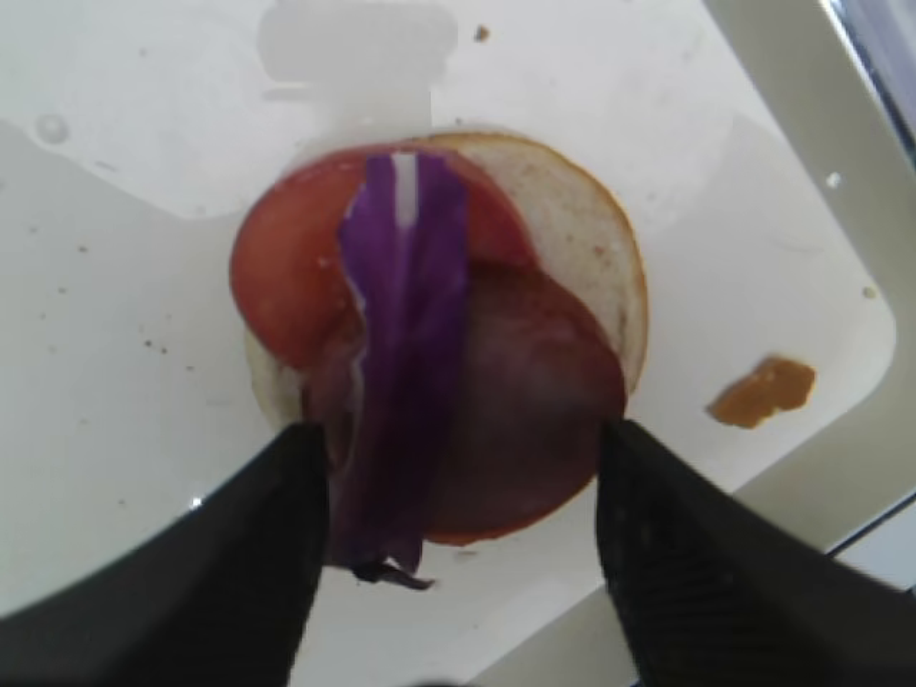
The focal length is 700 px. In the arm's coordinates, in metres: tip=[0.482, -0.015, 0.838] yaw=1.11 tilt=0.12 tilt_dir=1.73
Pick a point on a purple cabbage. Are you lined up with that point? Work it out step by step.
Purple cabbage: at (405, 225)
Where the gripper would land: (458, 444)
Gap right in the image ≈ -0.009 m
Gap up in the image ≈ 0.043 m
Image right, in the arm's axes = (cos(yaw), sin(yaw)) = (cos(1.11), sin(1.11)) = (0.445, 0.896)
Image up, in the arm's axes = (-sin(yaw), cos(yaw)) = (-0.896, 0.445)
Move = gap right × image right + gap up × image up = -0.009 × (0.445, 0.896) + 0.043 × (-0.896, 0.445) = (-0.043, 0.011) m
Target = tip + move = (0.482, -0.015) + (-0.043, 0.011) = (0.439, -0.004) m
Length of the move = √((-0.043)² + 0.011²) = 0.044 m
Lined up (within 0.02 m)? 0.044 ≥ 0.02, so no
